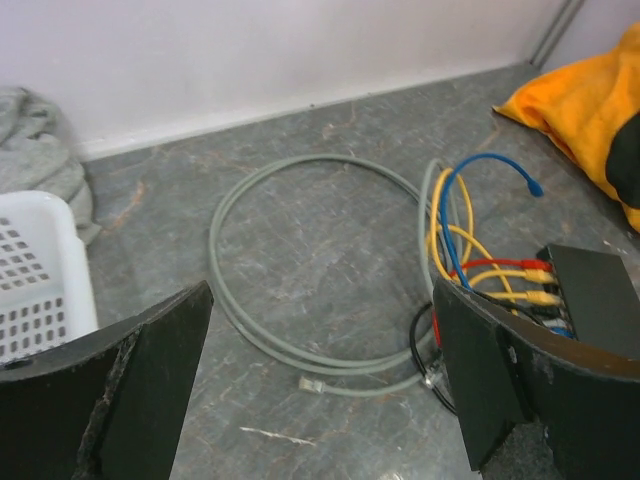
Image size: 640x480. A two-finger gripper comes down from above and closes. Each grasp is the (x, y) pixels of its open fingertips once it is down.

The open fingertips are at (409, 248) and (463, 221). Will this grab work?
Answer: Yes

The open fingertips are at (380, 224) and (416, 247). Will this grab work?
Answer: No

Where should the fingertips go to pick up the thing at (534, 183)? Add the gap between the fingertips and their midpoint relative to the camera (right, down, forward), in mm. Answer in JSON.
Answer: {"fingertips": [[405, 192], [469, 196]], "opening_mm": 75, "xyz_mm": [125, -52, 435]}

